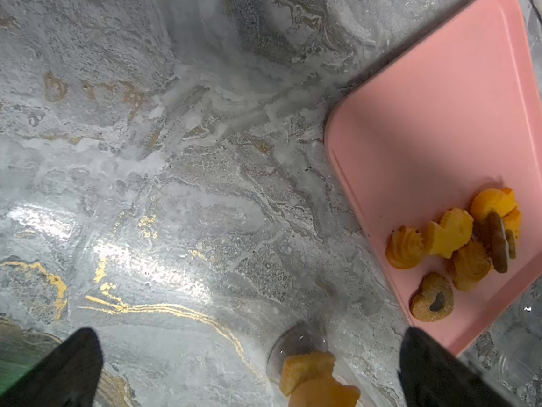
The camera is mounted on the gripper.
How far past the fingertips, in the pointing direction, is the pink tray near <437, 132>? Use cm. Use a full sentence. The gripper's remaining advance to be level with the pink tray near <437, 132> is 20.9 cm.
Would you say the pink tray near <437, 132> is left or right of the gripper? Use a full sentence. To reach the pink tray near <437, 132>, the hand has to go right.
